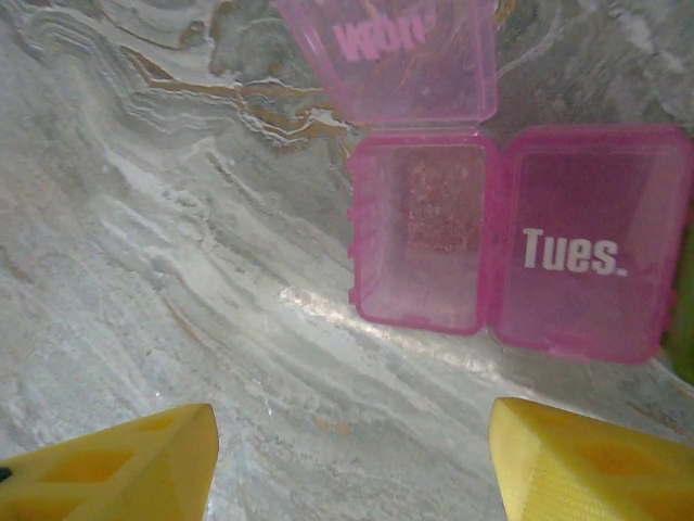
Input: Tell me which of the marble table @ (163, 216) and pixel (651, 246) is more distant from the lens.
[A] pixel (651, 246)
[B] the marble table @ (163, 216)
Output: B
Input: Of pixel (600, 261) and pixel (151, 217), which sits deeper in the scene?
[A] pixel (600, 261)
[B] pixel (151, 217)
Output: B
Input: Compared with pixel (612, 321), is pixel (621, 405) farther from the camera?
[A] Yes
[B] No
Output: A
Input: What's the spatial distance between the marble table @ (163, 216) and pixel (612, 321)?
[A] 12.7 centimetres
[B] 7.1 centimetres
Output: A
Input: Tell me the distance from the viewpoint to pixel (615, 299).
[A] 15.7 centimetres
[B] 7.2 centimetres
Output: B
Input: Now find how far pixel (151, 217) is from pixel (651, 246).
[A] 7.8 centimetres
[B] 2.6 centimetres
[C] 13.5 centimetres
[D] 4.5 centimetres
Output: C
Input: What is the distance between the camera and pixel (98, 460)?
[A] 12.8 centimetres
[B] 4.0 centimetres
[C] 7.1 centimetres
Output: C
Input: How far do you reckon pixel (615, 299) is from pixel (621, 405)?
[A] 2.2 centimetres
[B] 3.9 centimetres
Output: B
